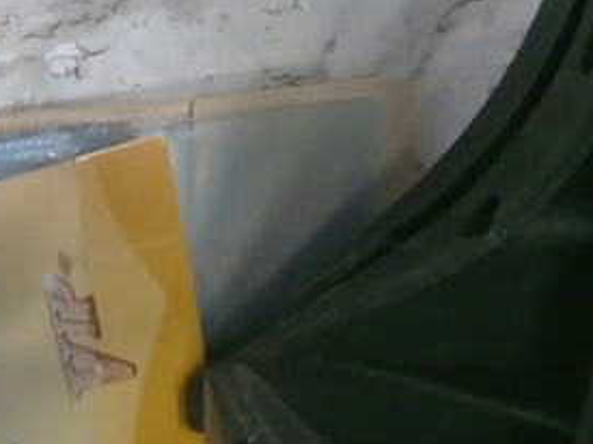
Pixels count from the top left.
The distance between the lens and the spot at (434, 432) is 0.20 metres.
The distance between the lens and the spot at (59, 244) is 0.19 metres.
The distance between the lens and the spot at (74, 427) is 0.20 metres.
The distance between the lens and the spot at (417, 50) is 0.24 metres.
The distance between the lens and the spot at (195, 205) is 0.21 metres.
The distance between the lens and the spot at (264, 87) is 0.22 metres.
